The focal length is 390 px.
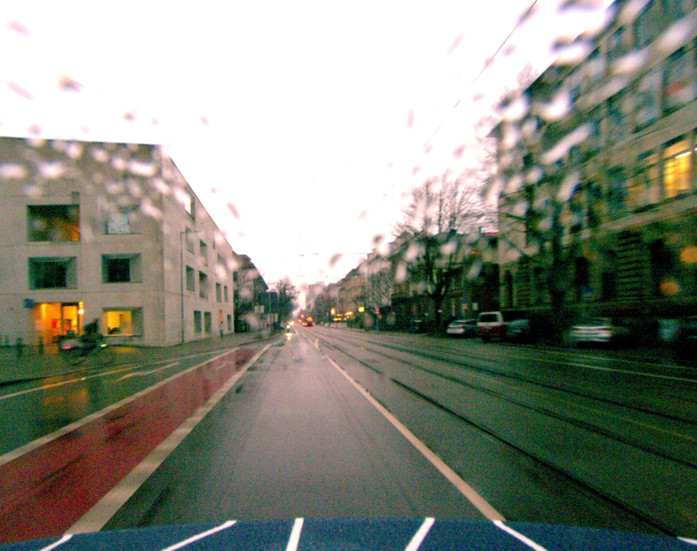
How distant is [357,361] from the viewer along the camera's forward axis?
16.0 meters

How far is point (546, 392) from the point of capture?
9295mm

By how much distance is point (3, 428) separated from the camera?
18.7 feet

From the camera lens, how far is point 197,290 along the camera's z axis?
3317 centimetres

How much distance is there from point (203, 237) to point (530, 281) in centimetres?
2903

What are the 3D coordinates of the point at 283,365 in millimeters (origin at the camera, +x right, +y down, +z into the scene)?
(-2520, 3381, 13974)

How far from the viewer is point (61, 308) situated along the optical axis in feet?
82.4

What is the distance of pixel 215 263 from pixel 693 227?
121 ft

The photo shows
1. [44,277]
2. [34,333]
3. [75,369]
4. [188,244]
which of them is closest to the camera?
[75,369]

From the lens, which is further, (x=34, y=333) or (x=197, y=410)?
(x=34, y=333)

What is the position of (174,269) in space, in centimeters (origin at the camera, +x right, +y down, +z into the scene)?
(-1276, -42, 2687)

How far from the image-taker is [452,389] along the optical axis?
380 inches

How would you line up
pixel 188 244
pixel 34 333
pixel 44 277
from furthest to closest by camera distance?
1. pixel 188 244
2. pixel 44 277
3. pixel 34 333

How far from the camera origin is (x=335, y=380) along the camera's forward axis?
35.9ft

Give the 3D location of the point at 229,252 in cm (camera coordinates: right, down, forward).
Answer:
(-1620, -295, 5058)

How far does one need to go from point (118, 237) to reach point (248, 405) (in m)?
22.5

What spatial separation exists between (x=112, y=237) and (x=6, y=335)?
31.9 feet

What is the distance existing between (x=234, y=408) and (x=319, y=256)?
17777 millimetres

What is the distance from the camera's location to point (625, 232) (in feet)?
82.8

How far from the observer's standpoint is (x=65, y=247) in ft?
81.2

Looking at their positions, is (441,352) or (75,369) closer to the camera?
(75,369)

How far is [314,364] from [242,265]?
52757 millimetres

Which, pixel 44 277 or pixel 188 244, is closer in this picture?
pixel 44 277
